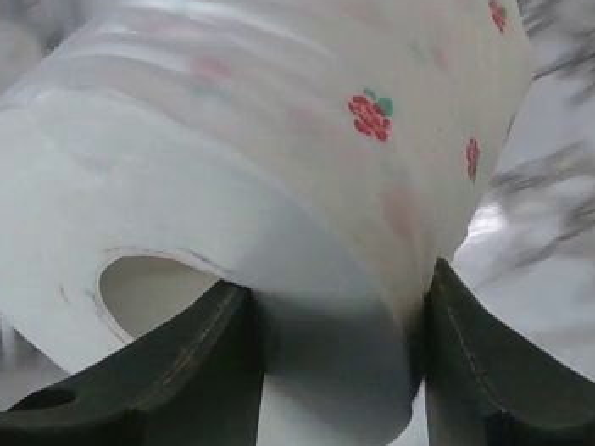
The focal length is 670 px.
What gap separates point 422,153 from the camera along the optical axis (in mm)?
125

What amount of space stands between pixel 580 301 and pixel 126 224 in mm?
237

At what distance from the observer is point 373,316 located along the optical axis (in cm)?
11.6

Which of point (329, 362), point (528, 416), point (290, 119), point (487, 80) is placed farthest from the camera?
point (487, 80)

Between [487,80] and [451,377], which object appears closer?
[451,377]

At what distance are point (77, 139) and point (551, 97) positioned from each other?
0.24m

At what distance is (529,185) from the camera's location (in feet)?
1.00

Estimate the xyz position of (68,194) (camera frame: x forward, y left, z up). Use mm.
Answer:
(125, 41, 5)

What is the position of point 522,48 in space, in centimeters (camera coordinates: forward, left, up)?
(17.7, -6.3, 4.9)

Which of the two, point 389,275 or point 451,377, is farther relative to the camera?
point 389,275

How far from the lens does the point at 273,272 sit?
11.7 centimetres

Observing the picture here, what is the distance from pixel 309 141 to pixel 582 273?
227 millimetres

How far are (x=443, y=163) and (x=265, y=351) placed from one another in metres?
0.05

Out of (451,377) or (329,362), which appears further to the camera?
(329,362)

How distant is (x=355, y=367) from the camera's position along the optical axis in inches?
5.07

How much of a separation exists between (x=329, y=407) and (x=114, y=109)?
0.08 m

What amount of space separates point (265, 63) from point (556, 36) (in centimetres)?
22.3

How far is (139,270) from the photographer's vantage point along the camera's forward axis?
142 millimetres

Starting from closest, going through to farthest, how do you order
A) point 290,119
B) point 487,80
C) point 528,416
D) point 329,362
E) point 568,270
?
point 528,416
point 290,119
point 329,362
point 487,80
point 568,270

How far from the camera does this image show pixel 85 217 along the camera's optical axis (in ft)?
0.42

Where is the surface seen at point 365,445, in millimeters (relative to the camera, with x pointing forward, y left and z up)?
(150, -15, -49)

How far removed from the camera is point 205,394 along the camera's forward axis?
9.1cm

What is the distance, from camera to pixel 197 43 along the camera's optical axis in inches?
4.72
